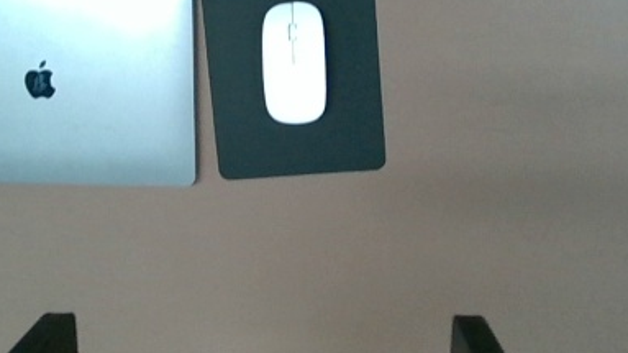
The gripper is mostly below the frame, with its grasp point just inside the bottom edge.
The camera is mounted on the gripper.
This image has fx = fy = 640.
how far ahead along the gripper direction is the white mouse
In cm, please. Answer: 43.7 centimeters
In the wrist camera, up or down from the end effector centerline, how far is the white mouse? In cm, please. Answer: 9.9 centimeters up
